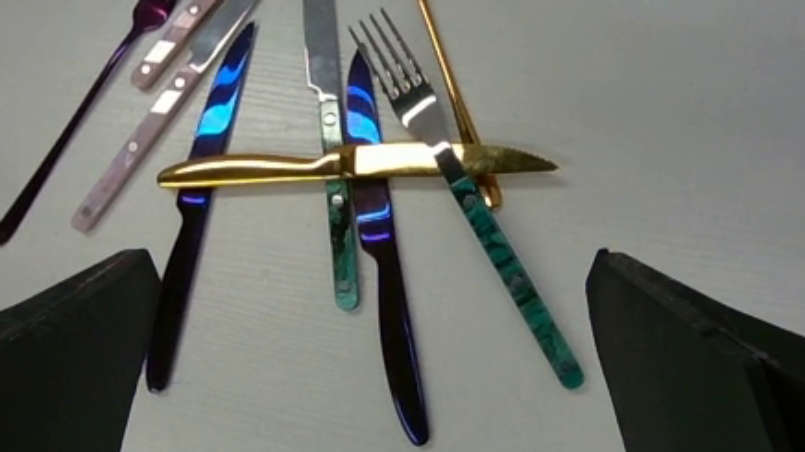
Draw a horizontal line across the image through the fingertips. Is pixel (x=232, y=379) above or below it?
Pixel (x=232, y=379) appears below the fingertips in the image.
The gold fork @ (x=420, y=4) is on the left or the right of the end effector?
Right.
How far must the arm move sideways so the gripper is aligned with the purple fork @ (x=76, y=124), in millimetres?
175 millimetres left to line up with the purple fork @ (x=76, y=124).
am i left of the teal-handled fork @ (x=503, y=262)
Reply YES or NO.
YES
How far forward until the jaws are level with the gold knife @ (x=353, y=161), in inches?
6.9 inches in the pointing direction.
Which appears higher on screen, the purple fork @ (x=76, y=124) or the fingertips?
In the image, the purple fork @ (x=76, y=124) appears higher than the fingertips.
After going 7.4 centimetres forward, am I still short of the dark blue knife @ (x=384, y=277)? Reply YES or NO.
YES
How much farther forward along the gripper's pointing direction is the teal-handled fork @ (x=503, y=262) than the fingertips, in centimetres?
11.9 centimetres or so.
